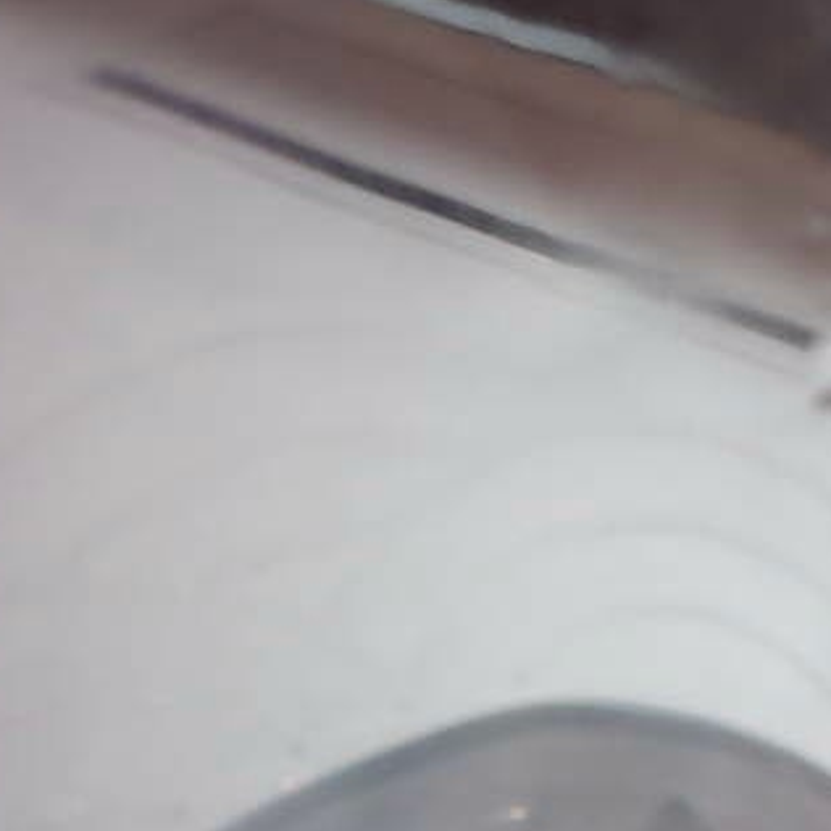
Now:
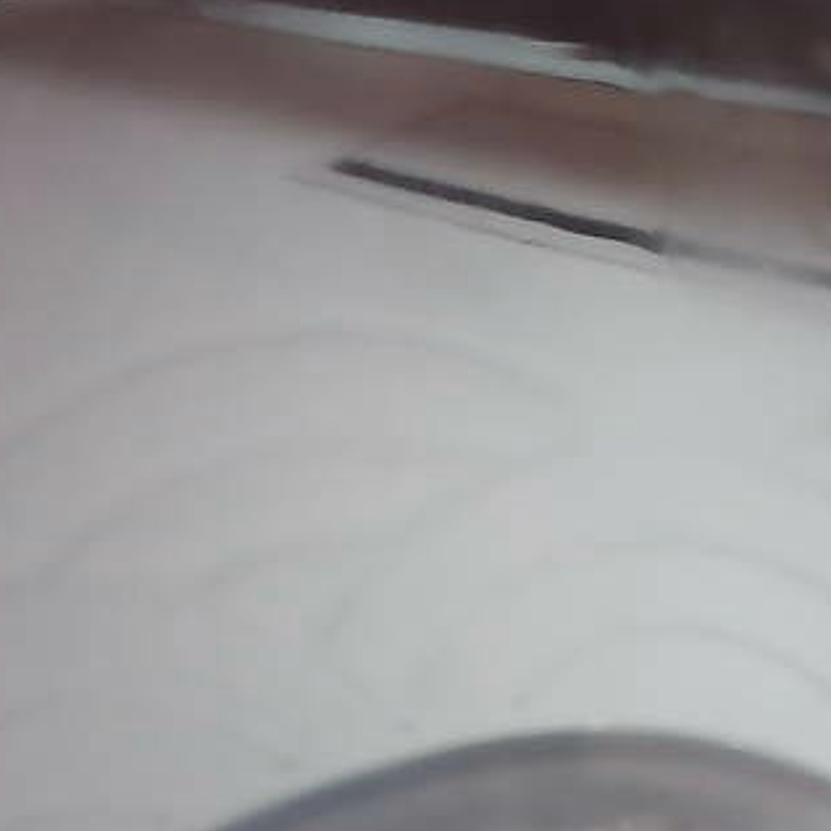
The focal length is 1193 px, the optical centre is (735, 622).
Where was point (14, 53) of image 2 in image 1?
out of view
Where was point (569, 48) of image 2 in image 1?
out of view
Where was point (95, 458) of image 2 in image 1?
out of view
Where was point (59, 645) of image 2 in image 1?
out of view
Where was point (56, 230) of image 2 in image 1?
out of view
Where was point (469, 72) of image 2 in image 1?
out of view
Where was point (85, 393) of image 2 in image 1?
out of view
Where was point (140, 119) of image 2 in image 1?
out of view
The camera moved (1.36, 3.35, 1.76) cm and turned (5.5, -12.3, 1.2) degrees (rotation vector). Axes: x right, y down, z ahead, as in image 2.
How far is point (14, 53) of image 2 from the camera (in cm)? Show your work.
Same point in image 1: out of view, so can't triangulate
Depth by eye ~ 73.9 cm
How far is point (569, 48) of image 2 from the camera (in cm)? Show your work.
Same point in image 1: out of view, so can't triangulate
Depth by eye ~ 59.4 cm
